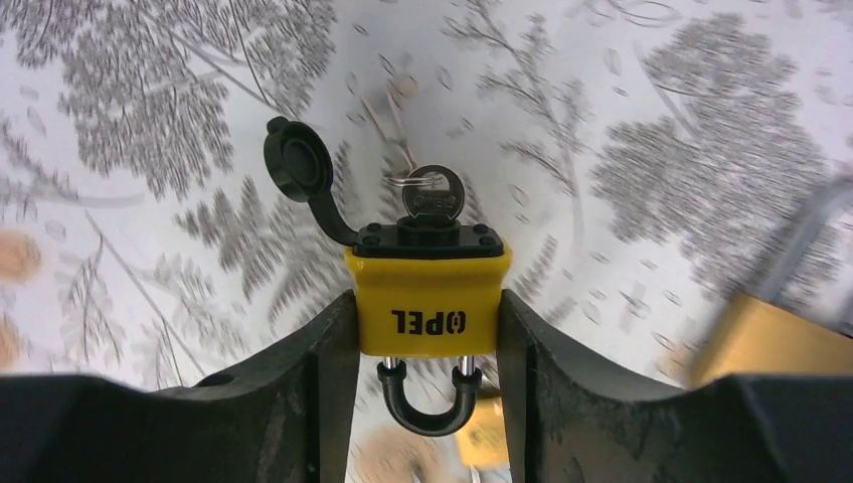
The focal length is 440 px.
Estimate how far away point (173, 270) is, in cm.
16.7
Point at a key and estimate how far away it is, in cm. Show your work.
Location: (431, 203)
Opposite edges: (402, 192), (464, 192)
Size in pixels = 464 − 402 = 62 px
Real size ≈ 2.0 cm
Depth = focal length × real size ÷ size in pixels = 440 × 2.0 ÷ 62 = 14.2 cm
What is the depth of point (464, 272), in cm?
12.2
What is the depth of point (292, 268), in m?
0.17
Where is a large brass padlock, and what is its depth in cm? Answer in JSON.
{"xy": [765, 341], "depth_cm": 17.2}
